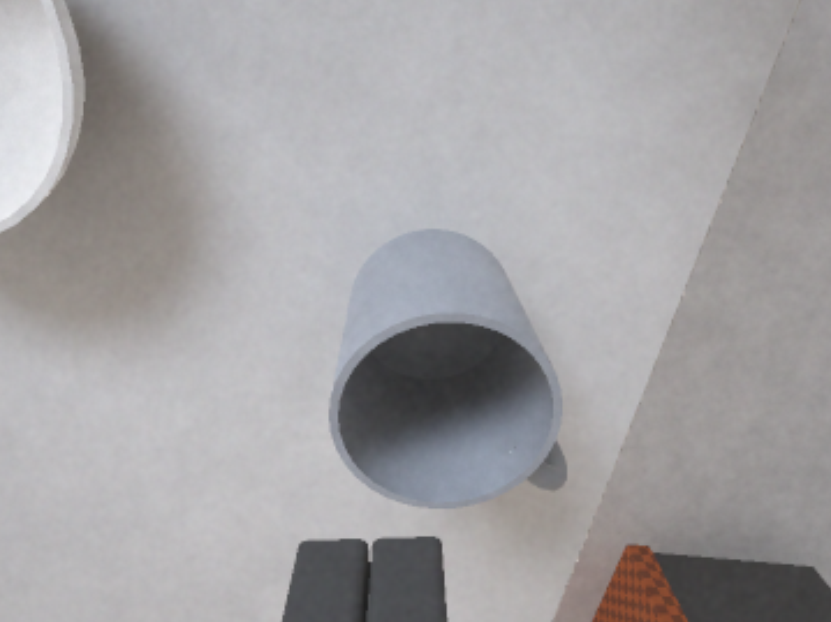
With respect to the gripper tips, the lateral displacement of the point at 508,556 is 6.7 centimeters to the right.
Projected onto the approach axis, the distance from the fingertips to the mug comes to 15.9 centimeters.
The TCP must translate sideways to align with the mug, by 2.6 centimeters to the right.
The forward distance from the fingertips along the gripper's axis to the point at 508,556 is 16.7 centimeters.
